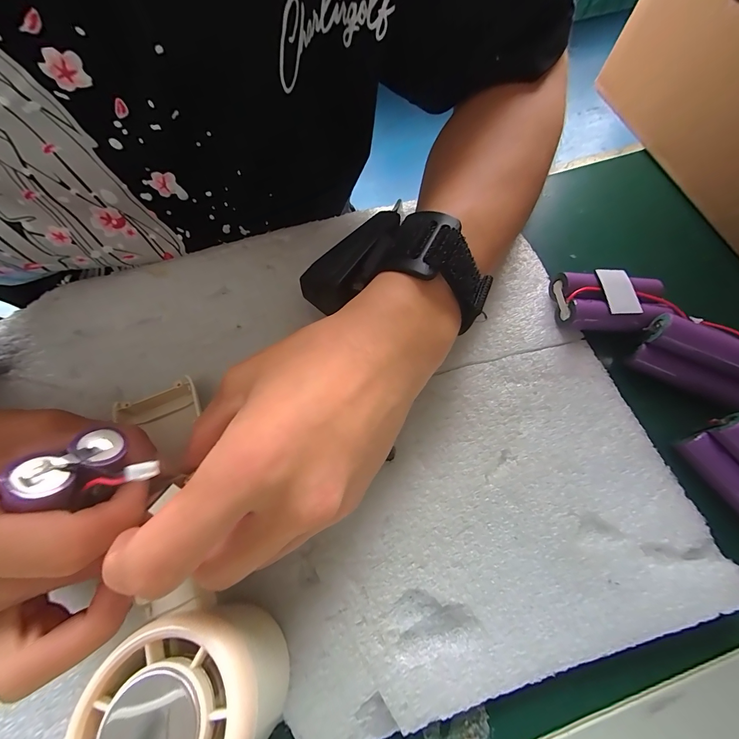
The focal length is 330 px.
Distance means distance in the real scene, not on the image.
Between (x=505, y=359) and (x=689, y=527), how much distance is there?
11.7 centimetres

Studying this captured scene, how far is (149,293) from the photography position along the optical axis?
216mm

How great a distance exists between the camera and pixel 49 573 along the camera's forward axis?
0.10m

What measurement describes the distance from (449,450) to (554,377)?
0.07 m

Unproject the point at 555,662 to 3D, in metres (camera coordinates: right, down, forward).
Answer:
(0.082, 0.130, 0.146)

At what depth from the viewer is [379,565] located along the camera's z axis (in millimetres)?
163

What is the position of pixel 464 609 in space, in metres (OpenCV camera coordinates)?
(0.045, 0.113, 0.155)

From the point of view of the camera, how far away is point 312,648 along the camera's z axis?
0.15 m

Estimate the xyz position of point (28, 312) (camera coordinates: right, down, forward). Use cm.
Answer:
(-21.4, -3.6, 20.8)

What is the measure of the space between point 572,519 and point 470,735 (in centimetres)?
10.6

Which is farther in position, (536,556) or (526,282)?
(526,282)

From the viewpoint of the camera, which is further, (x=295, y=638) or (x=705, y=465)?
(x=705, y=465)

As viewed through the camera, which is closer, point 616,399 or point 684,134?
point 616,399

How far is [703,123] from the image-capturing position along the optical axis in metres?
0.22

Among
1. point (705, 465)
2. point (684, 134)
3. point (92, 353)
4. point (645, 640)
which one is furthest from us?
point (684, 134)

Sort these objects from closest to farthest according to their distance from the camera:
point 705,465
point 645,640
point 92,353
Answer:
point 645,640 → point 705,465 → point 92,353

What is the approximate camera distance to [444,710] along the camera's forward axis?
14.2 cm

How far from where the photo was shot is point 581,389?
189 mm

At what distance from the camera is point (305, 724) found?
0.459 feet

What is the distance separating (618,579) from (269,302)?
9.31 inches

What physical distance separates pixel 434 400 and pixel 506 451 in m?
0.05

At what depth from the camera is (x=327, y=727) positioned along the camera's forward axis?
0.458 feet

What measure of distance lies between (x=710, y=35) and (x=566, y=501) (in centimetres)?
30.1
